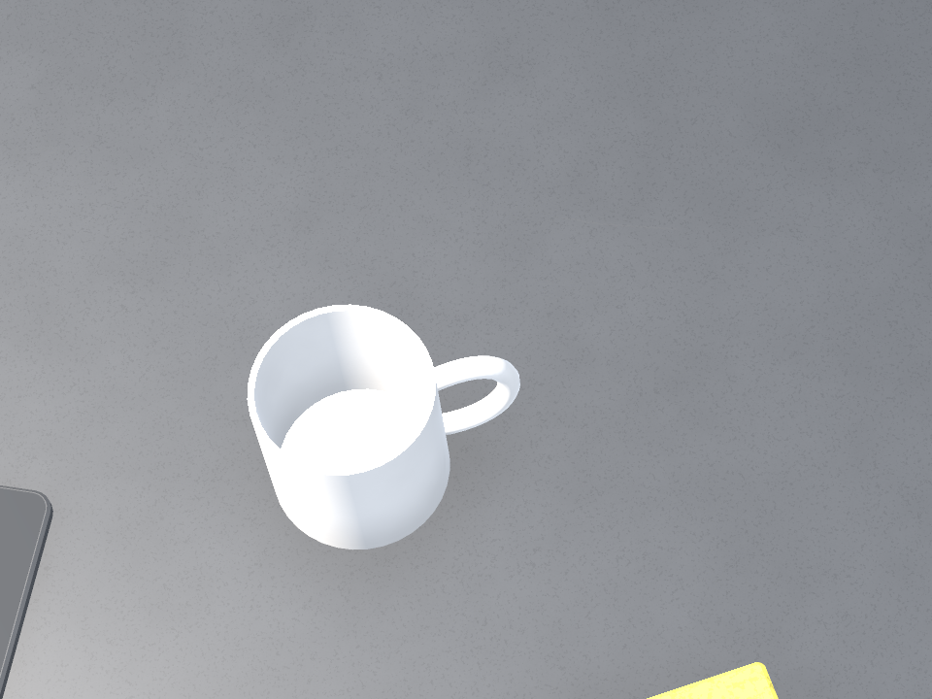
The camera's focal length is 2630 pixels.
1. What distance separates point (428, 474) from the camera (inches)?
~45.1 inches
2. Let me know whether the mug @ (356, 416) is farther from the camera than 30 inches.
yes
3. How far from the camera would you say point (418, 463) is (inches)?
~44.3 inches
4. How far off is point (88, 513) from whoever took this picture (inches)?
~46.9 inches
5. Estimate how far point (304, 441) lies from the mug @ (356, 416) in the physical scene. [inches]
~1.0 inches
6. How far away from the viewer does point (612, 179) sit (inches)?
~49.2 inches
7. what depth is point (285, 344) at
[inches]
~44.9 inches
